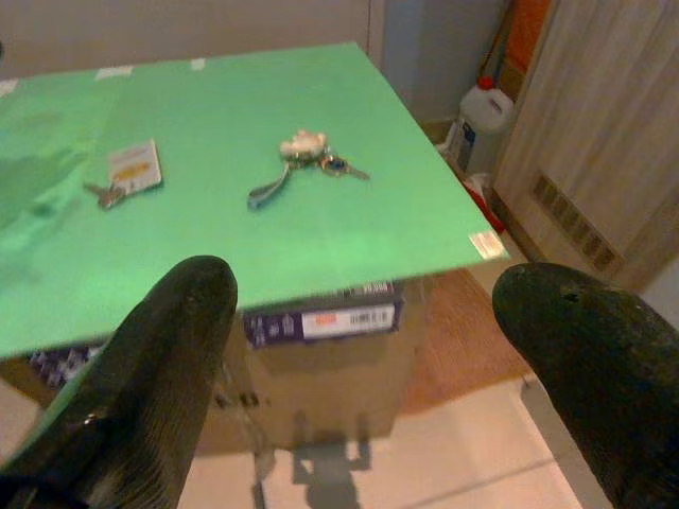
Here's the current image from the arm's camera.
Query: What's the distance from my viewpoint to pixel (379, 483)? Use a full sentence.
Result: From the lens, pixel (379, 483) is about 75.1 cm away.
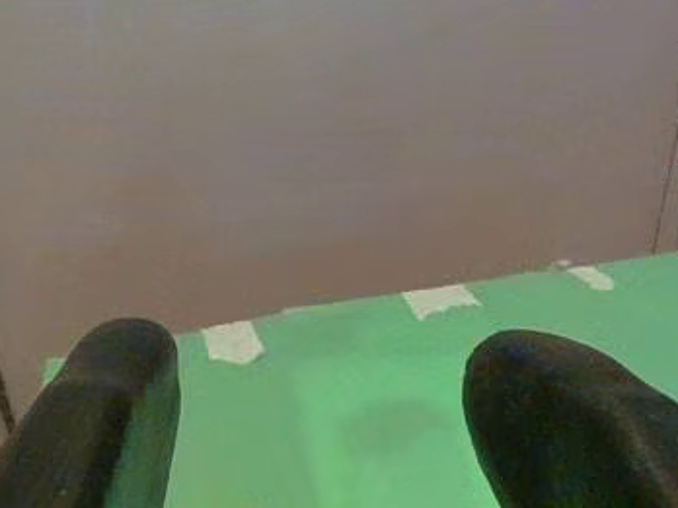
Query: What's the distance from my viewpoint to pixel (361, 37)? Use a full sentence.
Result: From the lens, pixel (361, 37) is about 86.2 cm away.
